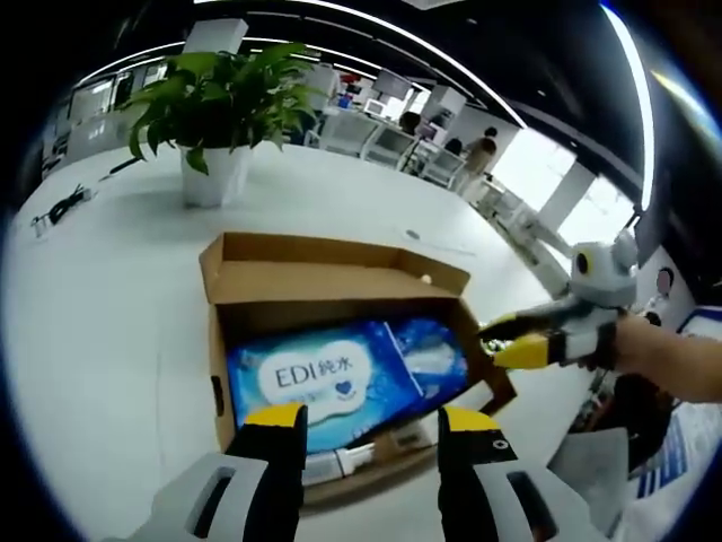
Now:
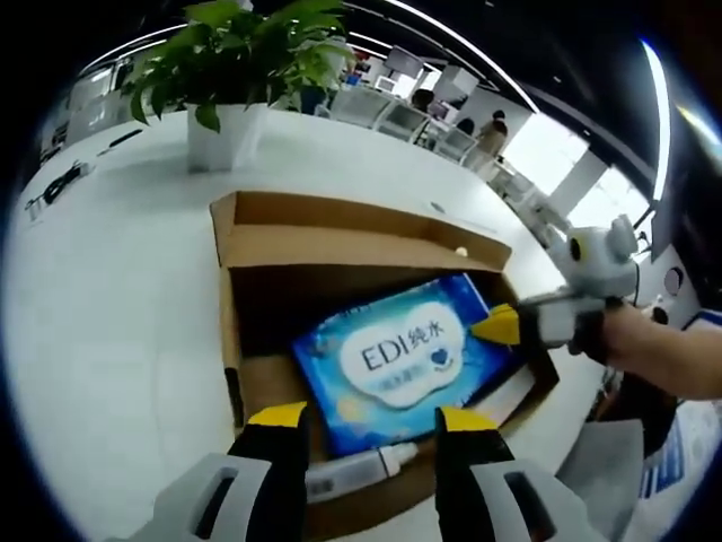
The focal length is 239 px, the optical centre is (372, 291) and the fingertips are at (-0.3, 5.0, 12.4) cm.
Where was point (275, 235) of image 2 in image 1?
[256, 272]
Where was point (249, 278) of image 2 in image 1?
[231, 310]
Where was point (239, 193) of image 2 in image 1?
[226, 235]
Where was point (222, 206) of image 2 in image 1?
[210, 251]
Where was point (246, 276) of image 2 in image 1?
[228, 309]
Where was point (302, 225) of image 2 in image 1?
[281, 260]
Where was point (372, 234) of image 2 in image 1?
[344, 266]
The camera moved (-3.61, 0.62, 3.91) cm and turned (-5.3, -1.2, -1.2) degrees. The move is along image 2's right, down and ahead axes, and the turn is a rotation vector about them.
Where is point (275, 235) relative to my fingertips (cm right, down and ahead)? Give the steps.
Same point in image 1: (256, 272)
Lens distortion: too large to triangulate
Estimated depth ≈ 21.5 cm
Right of the camera ≈ -9.4 cm
Down from the camera ≈ -5.5 cm
Offset = (right, down, depth) - fingertips = (-9.4, -5.5, 21.5) - (-0.3, 5.0, 12.4) = (-9.1, -10.5, 9.1) cm
Between the fingers? no
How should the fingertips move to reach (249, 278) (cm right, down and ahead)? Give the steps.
Same point in image 1: (231, 310)
Lens distortion: too large to triangulate
Estimated depth ≈ 13.5 cm
Right of the camera ≈ -7.6 cm
Down from the camera ≈ -0.9 cm
Offset = (right, down, depth) - fingertips = (-7.6, -0.9, 13.5) - (-0.3, 5.0, 12.4) = (-7.3, -5.9, 1.1) cm
Between the fingers? no
